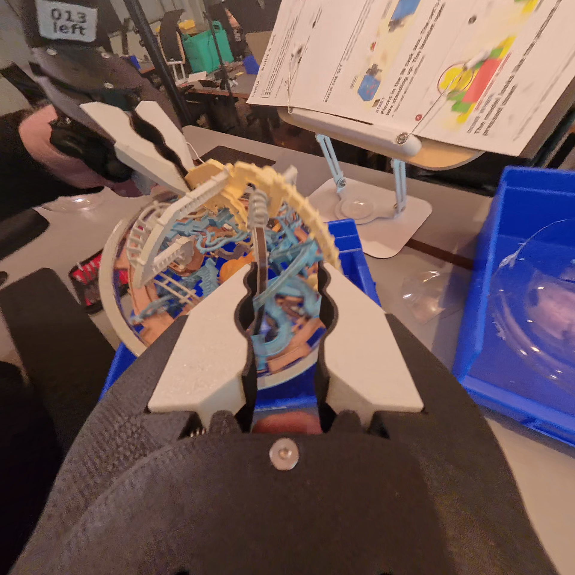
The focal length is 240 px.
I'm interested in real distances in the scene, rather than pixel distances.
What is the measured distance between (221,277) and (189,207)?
0.057 meters

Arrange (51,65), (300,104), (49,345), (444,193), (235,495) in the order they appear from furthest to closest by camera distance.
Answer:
(444,193) → (49,345) → (300,104) → (51,65) → (235,495)

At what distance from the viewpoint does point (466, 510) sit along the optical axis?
42mm

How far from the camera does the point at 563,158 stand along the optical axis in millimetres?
1299

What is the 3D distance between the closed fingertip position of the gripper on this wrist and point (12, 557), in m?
0.353

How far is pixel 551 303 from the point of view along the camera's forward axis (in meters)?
0.265

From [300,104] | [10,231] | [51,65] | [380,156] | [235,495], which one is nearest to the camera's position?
[235,495]

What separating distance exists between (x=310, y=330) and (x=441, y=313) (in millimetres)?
241

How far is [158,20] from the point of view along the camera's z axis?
4884 mm

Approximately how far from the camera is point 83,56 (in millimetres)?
204

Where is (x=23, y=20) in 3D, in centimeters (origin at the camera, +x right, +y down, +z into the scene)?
(-20.0, -20.3, 18.3)

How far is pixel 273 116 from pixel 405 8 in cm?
268.7

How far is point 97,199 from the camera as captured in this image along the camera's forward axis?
2.144 feet

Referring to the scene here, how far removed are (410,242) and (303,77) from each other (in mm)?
298

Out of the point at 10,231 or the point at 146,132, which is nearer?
the point at 146,132

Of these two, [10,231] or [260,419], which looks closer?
[260,419]

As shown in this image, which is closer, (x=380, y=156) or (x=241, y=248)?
(x=241, y=248)

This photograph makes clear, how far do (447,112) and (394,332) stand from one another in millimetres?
282

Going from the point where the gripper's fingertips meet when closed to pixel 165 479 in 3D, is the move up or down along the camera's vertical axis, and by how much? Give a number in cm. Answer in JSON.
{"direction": "down", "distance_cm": 5.1}

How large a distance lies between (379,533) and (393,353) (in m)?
0.046

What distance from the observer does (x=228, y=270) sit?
0.625ft

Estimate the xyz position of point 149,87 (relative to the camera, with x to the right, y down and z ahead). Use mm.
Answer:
(-131, -190, 229)

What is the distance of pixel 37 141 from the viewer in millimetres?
223

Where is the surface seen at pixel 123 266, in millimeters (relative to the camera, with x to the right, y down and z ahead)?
(-132, -17, 194)

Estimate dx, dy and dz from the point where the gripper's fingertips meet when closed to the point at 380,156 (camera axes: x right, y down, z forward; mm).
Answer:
(772, -1068, 1846)

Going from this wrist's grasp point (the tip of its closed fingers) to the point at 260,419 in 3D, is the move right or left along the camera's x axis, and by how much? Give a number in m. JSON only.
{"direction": "left", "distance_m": 0.032}

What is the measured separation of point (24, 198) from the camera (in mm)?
261
